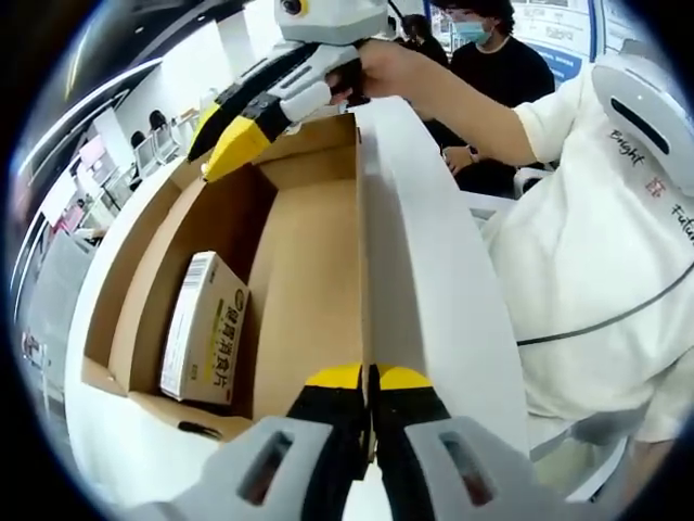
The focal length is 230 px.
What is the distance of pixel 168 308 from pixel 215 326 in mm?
42

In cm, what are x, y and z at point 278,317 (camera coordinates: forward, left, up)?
(18.4, 7.2, -4.5)

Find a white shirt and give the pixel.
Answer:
[608, 250]

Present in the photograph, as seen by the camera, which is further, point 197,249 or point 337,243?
point 337,243

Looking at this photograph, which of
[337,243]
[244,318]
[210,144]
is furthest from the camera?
[337,243]

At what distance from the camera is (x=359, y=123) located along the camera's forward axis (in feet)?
1.389

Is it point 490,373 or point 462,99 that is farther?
point 462,99

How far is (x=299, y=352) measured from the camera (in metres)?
0.164

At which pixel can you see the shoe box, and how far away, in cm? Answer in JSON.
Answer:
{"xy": [308, 256], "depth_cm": 21.8}

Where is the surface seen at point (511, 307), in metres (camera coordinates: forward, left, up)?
(0.194, -0.151, -0.043)

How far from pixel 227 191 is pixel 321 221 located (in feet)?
0.366

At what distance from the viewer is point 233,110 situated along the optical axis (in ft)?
0.401

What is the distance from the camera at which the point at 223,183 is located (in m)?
0.198

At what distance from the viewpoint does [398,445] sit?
5.2 cm

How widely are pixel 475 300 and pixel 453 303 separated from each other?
21 millimetres

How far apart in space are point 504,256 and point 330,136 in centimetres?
24.2

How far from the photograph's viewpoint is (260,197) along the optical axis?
0.272 meters

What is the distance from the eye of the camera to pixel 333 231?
0.231 meters

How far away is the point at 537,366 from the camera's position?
15.9cm
